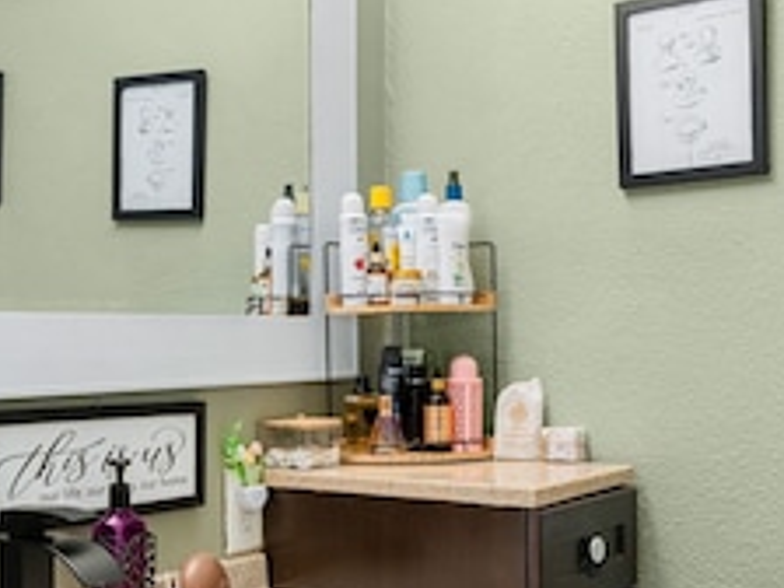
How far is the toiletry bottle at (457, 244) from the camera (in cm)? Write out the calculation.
Edges: (453, 170), (455, 302)
True size ≈ 22.5 cm
Size in pixels = sqrt((455 - 453)^2 + (302 - 170)^2) = 132 px
Focal length ≈ 1130 px
Distance from the camera = focal length * true size / size in pixels = 1130 * 22.5 / 132 = 192.6 cm
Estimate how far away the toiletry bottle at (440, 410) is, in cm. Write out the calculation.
Edges: (440, 379), (436, 449)
True size ≈ 12.1 cm
Size in pixels = sqrt((440 - 436)^2 + (449 - 379)^2) = 70 px
Distance from the camera = focal length * true size / size in pixels = 1130 * 12.1 / 70 = 195.3 cm
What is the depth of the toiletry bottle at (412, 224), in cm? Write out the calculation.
Edges: (417, 169), (405, 275)
True size ≈ 18.2 cm
Size in pixels = sqrt((417 - 405)^2 + (275 - 169)^2) = 107 px
Distance from the camera = focal length * true size / size in pixels = 1130 * 18.2 / 107 = 192.2 cm
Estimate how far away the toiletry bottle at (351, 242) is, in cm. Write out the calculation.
Edges: (353, 191), (352, 305)
True size ≈ 19.5 cm
Size in pixels = sqrt((353 - 352)^2 + (305 - 191)^2) = 114 px
Distance from the camera = focal length * true size / size in pixels = 1130 * 19.5 / 114 = 193.3 cm
